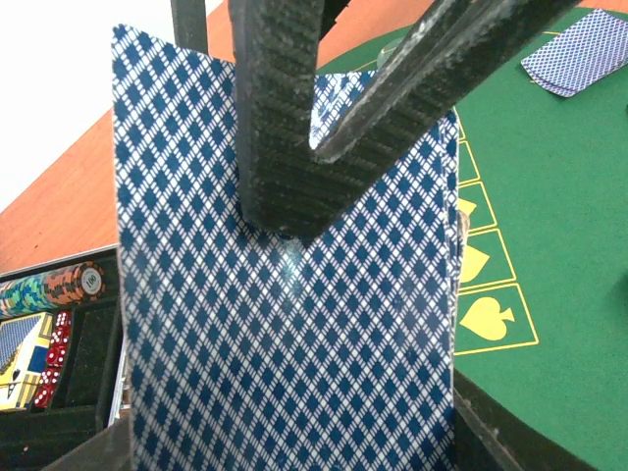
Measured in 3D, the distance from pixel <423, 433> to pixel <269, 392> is 28 millimetres.
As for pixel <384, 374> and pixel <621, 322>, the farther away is pixel <621, 322>.
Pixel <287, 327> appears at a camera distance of 64 millimetres.
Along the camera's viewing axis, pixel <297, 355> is 64 millimetres out.
